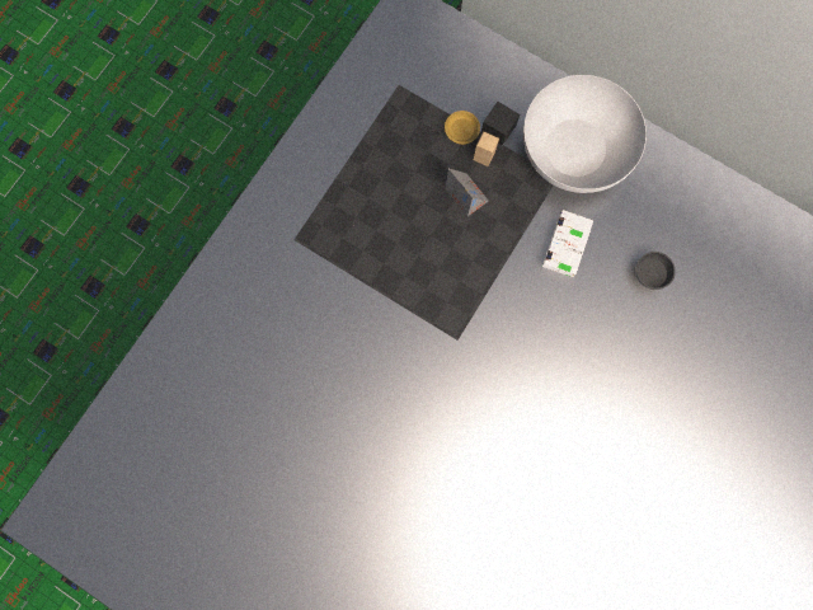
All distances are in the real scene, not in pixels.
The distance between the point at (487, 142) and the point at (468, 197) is 0.089m.
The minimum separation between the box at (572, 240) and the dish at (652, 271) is 0.076m.
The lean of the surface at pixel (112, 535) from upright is 90°.
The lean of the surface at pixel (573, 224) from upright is 90°.
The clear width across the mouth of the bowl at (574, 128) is 0.168m.
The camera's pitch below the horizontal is 79°.
